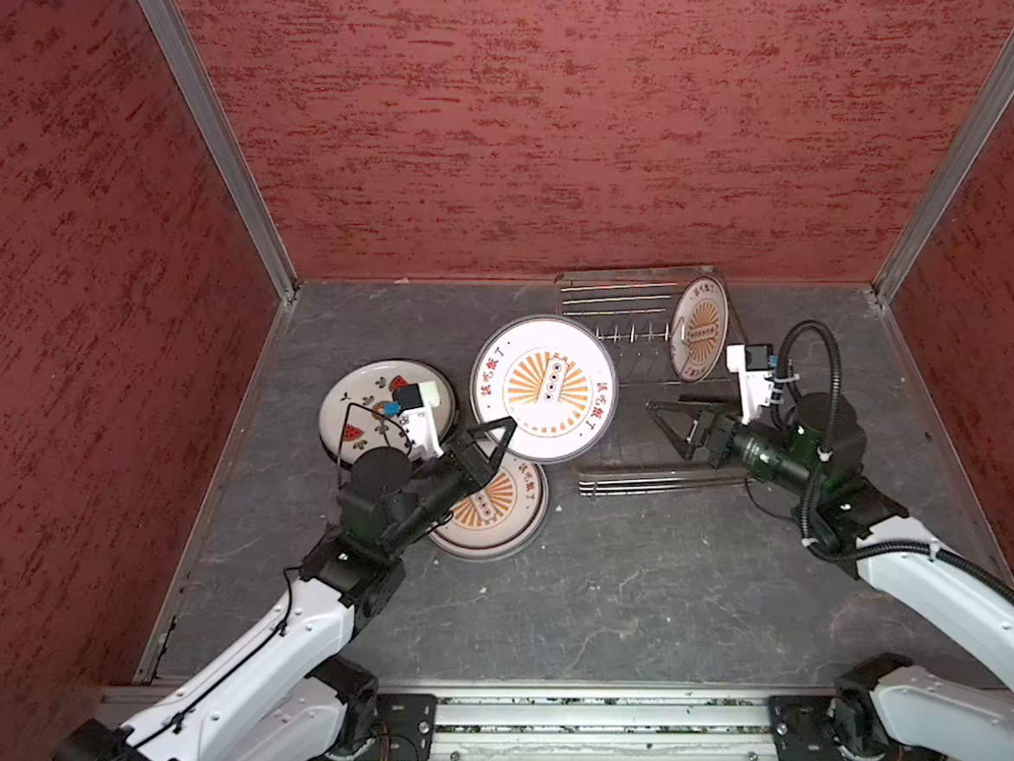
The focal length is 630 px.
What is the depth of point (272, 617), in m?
0.536
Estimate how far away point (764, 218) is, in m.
1.162
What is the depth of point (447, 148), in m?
1.038
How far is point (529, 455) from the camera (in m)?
0.753
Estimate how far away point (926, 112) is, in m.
1.007
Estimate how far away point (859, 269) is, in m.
1.273
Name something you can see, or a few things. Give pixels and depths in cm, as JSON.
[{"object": "aluminium base rail", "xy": [474, 732], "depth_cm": 76.3}]
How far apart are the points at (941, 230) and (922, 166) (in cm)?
12.8
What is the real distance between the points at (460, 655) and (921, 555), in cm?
56.2
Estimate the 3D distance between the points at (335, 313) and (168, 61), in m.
0.477
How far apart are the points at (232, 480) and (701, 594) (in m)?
0.734
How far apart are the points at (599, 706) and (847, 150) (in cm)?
93.3
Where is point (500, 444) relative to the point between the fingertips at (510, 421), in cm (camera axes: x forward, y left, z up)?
-3.0, 0.9, -2.4
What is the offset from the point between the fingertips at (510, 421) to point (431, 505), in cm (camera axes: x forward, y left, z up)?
-10.1, 7.6, -7.7
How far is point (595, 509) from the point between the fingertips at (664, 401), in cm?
25.1
